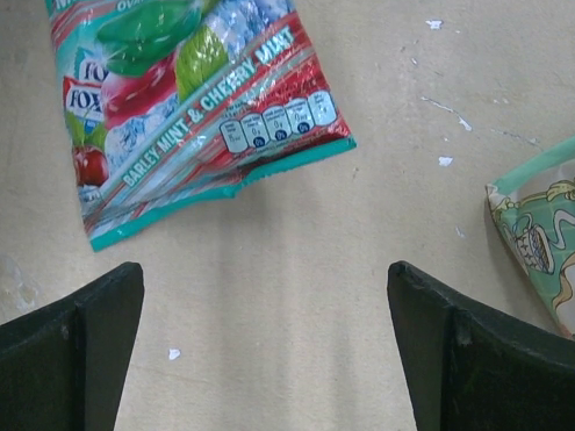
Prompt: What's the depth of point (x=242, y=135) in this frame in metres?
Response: 0.167 m

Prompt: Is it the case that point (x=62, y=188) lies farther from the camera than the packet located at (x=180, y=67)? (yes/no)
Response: Yes

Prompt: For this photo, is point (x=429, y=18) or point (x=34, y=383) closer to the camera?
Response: Point (x=34, y=383)

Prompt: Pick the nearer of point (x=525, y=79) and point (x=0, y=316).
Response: Point (x=0, y=316)

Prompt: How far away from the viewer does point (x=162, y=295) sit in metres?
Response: 0.218 m

